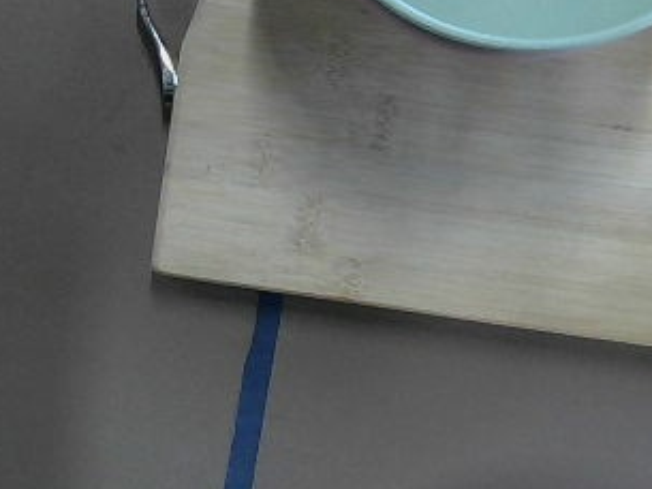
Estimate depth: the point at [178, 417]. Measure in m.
Around 0.35 metres.
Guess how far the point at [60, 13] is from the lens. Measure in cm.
Somewhere near 34 centimetres.
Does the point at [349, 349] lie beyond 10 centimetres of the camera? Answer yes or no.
Yes.
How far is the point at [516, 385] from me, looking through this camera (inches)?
Roughly 14 inches.
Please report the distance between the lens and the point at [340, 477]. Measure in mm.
The camera is 359 millimetres from the point at [340, 477].
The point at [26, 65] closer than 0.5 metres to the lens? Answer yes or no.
Yes.
